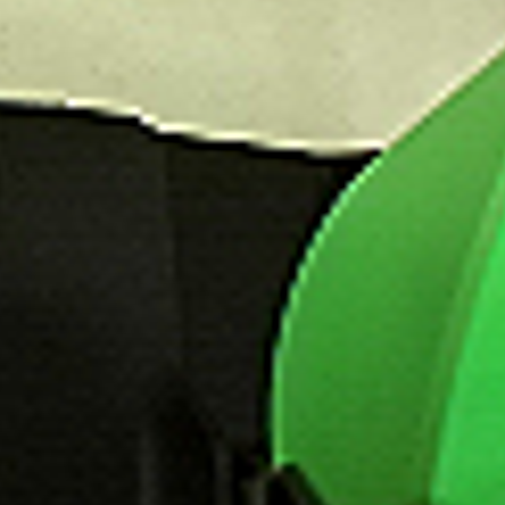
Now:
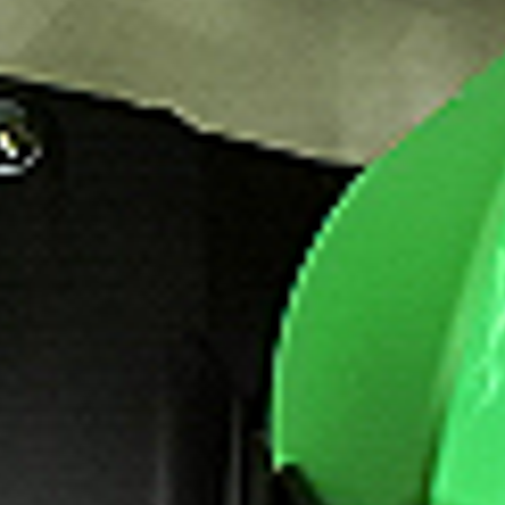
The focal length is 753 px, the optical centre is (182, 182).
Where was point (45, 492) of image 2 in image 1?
out of view
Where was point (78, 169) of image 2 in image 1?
[10, 188]
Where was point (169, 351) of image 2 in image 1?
[134, 392]
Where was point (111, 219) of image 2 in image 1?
[54, 242]
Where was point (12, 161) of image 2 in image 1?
out of view
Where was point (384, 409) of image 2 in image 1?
on the gripper
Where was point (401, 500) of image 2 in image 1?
on the gripper
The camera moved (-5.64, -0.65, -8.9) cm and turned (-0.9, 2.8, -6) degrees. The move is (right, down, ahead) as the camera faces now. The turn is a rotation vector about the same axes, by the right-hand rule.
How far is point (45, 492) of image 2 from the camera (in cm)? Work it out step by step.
Match in image 1: out of view, so can't triangulate
Estimated depth ≈ 48.0 cm
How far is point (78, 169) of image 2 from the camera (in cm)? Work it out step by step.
Match in image 1: (10, 188)
Lens distortion: small
Without the rotation = (10, 188) rotated by (0.9, -2.8, 6) degrees = (-28, 156)
Parallax in x = -28 − 78 = -106 px
Pixels from centre = -28 − 182 = -210 px
Depth = (focal length × move right − pixels from centre × move ahead) ÷ parallax = (753 × (-5.64) − (-210) × (-8.9)) ÷ (-106) = (-4246.92 − 1869) ÷ (-106) = -6115.92 ÷ (-106) = 57.7 cm
